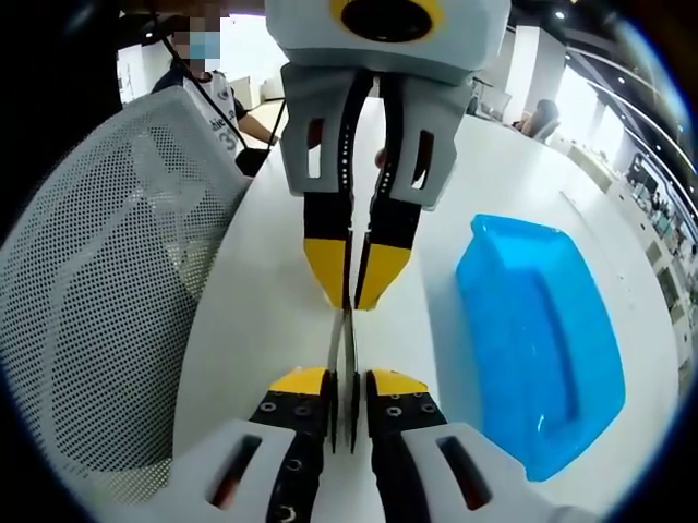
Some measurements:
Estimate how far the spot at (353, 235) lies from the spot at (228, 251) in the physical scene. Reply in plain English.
The vector from the spot at (228, 251) to the spot at (353, 235) has a length of 10.9 centimeters.
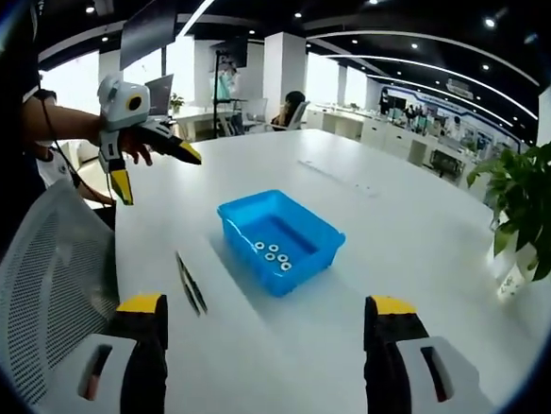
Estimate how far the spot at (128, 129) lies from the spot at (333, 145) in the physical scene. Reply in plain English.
The vector from the spot at (333, 145) to the spot at (128, 129) has a length of 89.0 centimeters.
